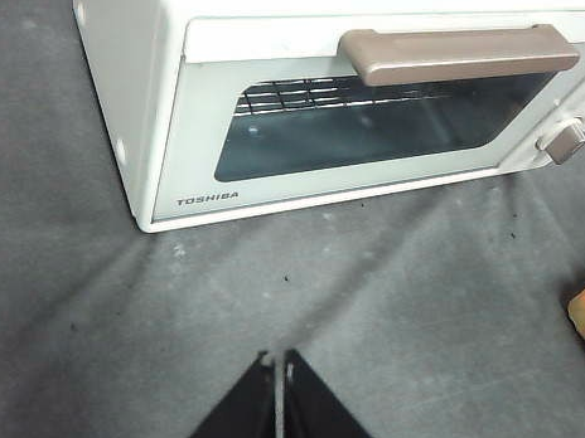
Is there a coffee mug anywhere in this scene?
No, there's no coffee mug in view.
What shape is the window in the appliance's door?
It's roughly a rectangle with rounded corners.
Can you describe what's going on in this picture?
A white Toshiba toaster oven with a brownish handle sits closed on a dark grey, slightly wrinkled surface. Dark gripper fingers reach in from the bottom of the view, and part of an orange-yellow object peeks in at the right edge.
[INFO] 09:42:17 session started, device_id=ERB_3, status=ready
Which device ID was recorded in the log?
The log recorded the device ID ERB_3.
Estimate the distance from the camera to point column 358, row 335.
401 mm
